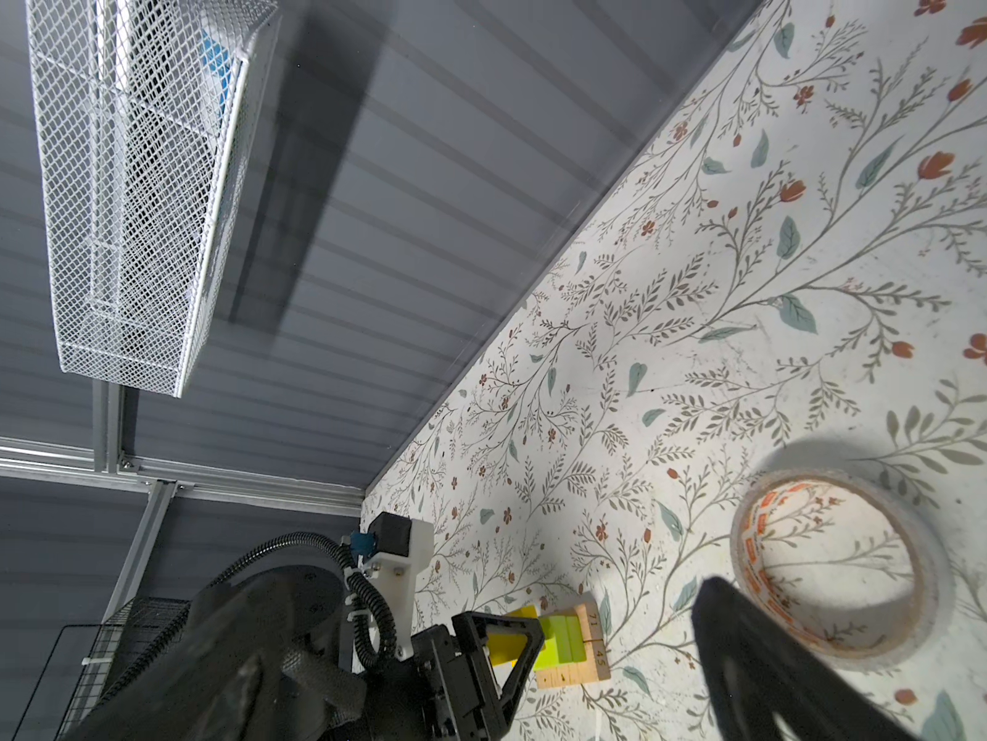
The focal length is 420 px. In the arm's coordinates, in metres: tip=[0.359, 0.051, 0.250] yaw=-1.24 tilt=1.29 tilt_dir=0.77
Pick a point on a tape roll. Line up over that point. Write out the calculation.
Tape roll: at (840, 562)
Going straight down, the gripper lands at: (881, 626)
Error right in the picture ≈ -0.006 m
Error up in the picture ≈ 0.029 m
Picture right, in the arm's axes = (cos(yaw), sin(yaw)) = (cos(-1.24), sin(-1.24)) = (0.325, -0.946)
Picture up, in the arm's axes = (-sin(yaw), cos(yaw)) = (0.946, 0.325)
Move = error right × picture right + error up × picture up = -0.006 × (0.325, -0.946) + 0.029 × (0.946, 0.325) = (0.025, 0.015) m
Target = tip + move = (0.359, 0.051) + (0.025, 0.015) = (0.384, 0.066) m
Length of the move = √(0.025² + 0.015²) = 0.029 m
Lined up to begin with (within 0.02 m)? 0.029 ≥ 0.02, so no
